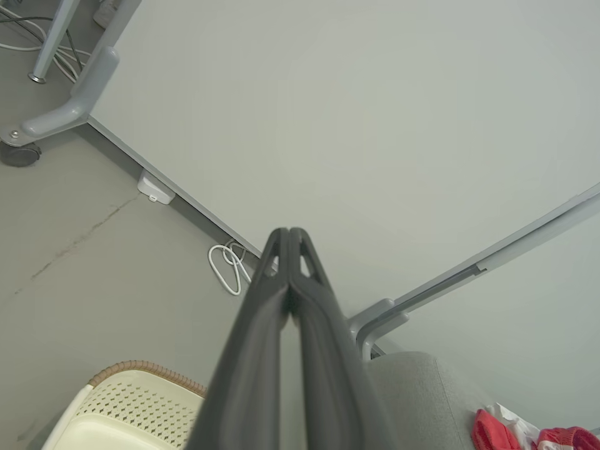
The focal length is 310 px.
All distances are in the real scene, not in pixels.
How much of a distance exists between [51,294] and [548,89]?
3.287 feet

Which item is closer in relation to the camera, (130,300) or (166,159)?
(130,300)

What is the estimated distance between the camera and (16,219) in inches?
20.42

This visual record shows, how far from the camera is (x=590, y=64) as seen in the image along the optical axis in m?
0.564

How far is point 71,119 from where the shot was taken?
2.106 ft

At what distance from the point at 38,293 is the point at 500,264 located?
1038 millimetres

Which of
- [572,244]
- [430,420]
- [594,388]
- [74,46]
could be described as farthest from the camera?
[594,388]

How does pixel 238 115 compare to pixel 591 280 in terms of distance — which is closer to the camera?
pixel 238 115

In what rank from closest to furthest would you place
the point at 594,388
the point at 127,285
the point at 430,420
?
the point at 430,420
the point at 127,285
the point at 594,388

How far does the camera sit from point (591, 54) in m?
0.556

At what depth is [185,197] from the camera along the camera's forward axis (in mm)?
791

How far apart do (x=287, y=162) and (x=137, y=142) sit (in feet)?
1.193

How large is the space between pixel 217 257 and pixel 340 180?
394 millimetres

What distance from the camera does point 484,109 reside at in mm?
626

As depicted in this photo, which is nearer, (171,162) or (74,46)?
(171,162)

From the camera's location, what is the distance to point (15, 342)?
426 mm

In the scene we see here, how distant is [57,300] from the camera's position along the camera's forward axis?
0.497 m

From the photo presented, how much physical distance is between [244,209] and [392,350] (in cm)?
72.1

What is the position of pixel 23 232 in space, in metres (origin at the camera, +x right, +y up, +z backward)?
(-0.485, -0.013, -0.515)

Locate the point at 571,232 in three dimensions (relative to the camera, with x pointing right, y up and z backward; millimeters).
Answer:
(695, -19, -766)

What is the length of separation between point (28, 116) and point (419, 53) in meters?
0.852

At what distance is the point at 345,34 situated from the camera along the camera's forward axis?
57.1 cm

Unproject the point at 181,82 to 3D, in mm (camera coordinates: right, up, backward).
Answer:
(-253, 305, -637)
